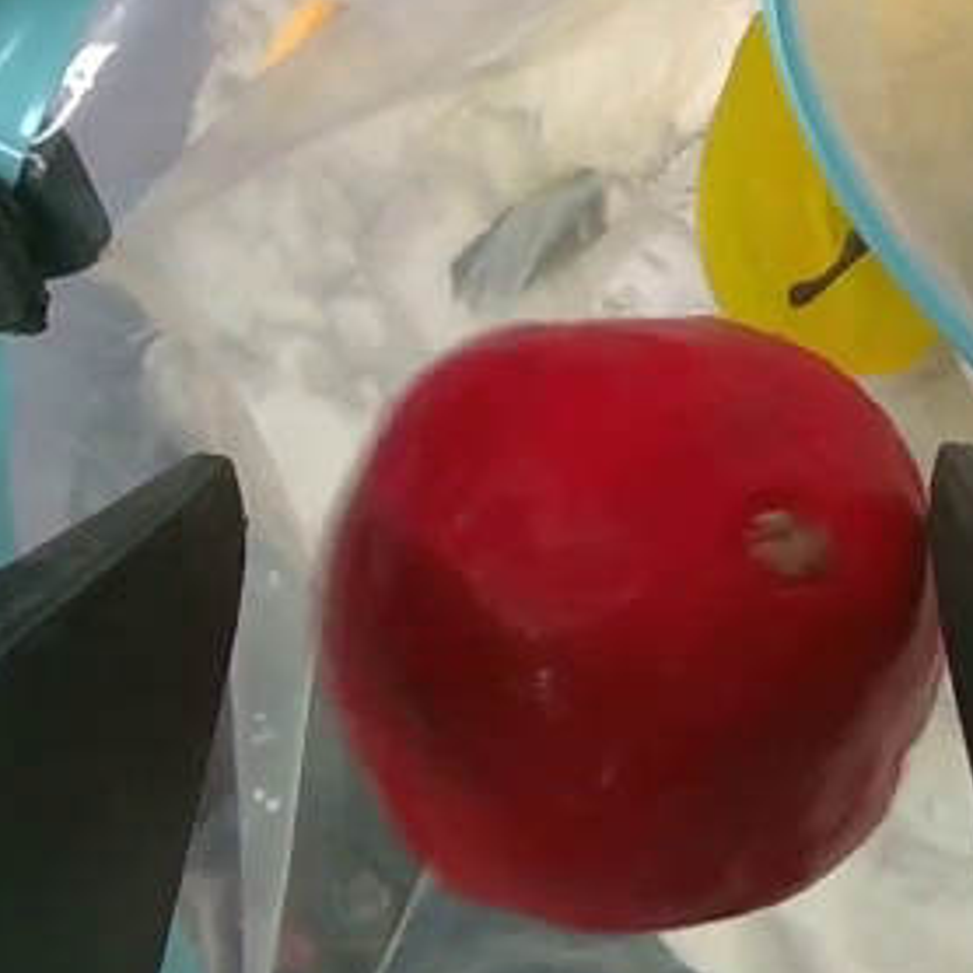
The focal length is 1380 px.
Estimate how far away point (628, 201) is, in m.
0.426
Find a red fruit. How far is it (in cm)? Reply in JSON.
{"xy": [635, 638], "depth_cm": 12.6}
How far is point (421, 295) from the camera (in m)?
0.513
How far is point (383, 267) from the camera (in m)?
0.533
